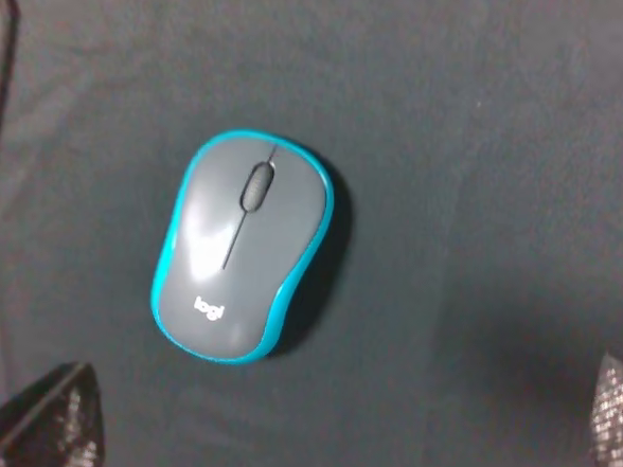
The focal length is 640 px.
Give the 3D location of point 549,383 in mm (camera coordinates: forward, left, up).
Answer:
(272, -100, -64)

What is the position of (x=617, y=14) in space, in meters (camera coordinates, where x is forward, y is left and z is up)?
(0.243, -0.114, 0.082)

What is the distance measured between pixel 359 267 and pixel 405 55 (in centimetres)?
8.7

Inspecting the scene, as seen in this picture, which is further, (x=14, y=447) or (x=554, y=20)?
(x=554, y=20)

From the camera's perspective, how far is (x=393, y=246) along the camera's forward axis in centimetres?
26.9

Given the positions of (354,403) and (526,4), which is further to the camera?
(354,403)

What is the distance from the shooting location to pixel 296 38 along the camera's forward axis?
0.258 m

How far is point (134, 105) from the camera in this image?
271mm

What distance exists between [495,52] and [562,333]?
0.118 m

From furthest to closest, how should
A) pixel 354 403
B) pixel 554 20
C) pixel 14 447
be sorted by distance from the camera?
pixel 354 403
pixel 554 20
pixel 14 447

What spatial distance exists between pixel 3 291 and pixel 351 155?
0.167 m

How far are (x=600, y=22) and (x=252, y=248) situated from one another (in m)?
0.156

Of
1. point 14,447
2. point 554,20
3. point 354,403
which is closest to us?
point 14,447

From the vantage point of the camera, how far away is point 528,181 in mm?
258

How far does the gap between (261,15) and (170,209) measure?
3.46 inches

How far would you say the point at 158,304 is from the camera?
244mm

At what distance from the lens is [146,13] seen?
26.3 centimetres

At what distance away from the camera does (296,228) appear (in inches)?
9.47

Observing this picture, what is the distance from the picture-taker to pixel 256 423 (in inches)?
11.47

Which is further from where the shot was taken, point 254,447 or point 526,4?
point 254,447

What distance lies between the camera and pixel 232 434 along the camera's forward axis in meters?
0.294

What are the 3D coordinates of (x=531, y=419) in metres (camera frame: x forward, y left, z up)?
(0.276, -0.094, -0.080)

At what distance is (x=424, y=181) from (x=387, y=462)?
127 millimetres
